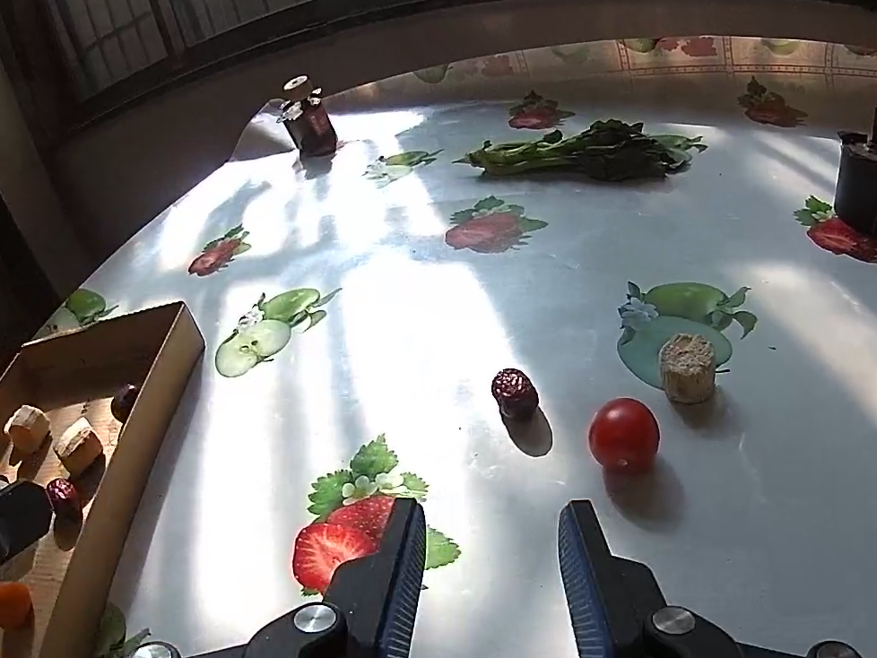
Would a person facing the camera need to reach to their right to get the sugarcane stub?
no

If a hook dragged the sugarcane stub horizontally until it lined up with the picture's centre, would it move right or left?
left

